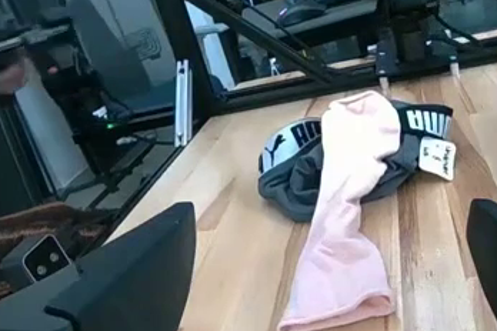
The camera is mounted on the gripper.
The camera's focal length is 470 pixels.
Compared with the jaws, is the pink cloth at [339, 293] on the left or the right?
Right, that's it.

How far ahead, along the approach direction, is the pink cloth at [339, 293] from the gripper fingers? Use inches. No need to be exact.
Around 7 inches forward.

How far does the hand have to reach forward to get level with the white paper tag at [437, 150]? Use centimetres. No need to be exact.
33 centimetres along the approach axis.

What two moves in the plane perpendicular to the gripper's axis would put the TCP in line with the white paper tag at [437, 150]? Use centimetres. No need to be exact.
The gripper should go 13 centimetres to the right and 11 centimetres down.

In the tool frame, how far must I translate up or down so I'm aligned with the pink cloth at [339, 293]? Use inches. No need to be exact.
The gripper's vertical error to the pink cloth at [339, 293], expressed in its own frame, is 6 inches down.

